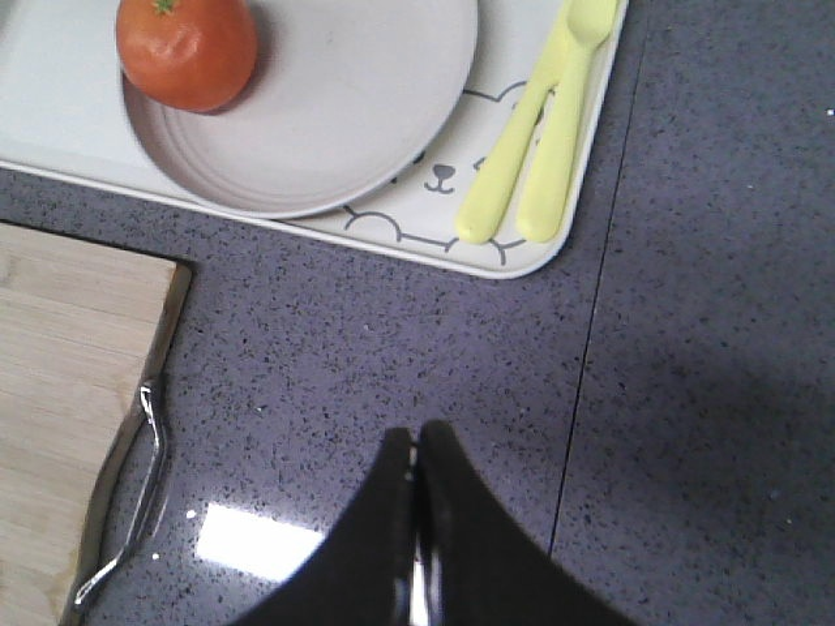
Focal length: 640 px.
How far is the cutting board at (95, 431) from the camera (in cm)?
32.9
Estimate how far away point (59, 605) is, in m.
0.31
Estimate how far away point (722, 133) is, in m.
0.33
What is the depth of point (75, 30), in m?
0.41
